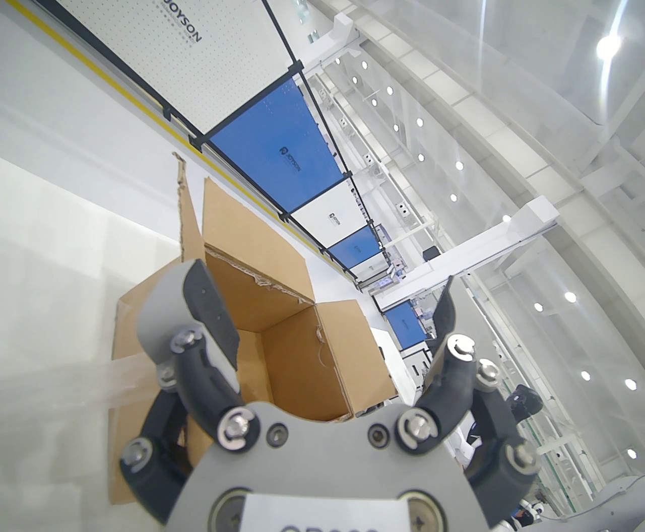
Report the depth value at the box located at column 283, row 322. A rough figure will do. Don't use digits. Answer: fifty-four centimetres
Verify: pixel column 163, row 229 has smaller depth from the camera than pixel column 540, row 174. Answer: yes
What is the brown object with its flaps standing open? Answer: It is an open cardboard box.
Pixel column 532, row 373 and pixel column 345, row 70: which is further from the camera? Answer: pixel column 345, row 70
What distance separates pixel column 416, row 29 from the camera? A rough figure will do. Don't use digits. Answer: five hundred sixty-one centimetres
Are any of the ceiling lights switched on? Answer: Yes, several are lit.
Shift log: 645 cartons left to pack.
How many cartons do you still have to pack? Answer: I still have 645 cartons to pack.
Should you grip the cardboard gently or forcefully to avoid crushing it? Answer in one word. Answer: Gently
